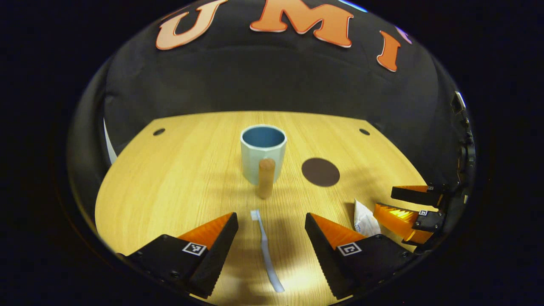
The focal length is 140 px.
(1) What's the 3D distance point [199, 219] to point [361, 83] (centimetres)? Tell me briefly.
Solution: Roughly 69.0 cm.
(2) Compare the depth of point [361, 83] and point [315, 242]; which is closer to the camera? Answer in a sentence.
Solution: Point [315, 242] is nearer.
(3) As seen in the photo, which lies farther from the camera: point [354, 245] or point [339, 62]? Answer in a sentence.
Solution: Point [339, 62] is more distant.
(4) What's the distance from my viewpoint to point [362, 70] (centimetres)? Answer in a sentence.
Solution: The camera is 34.3 cm from point [362, 70].
